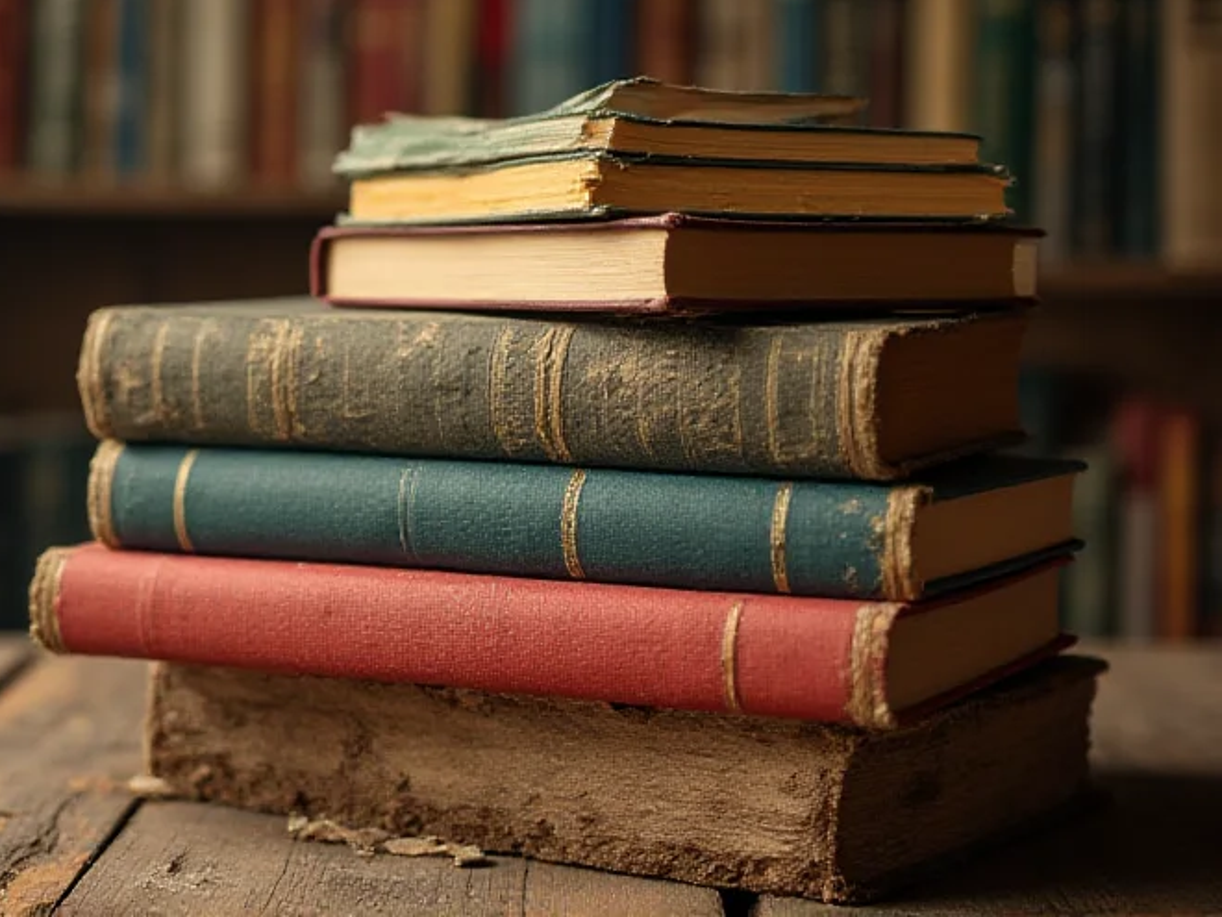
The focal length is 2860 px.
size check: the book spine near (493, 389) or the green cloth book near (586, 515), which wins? The green cloth book
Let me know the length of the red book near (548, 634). Approximately 25.1 centimetres
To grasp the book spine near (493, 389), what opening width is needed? Approximately 3.3 centimetres
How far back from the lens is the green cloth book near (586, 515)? Approximately 69.5 centimetres
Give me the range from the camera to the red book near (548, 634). Approximately 69.4 centimetres
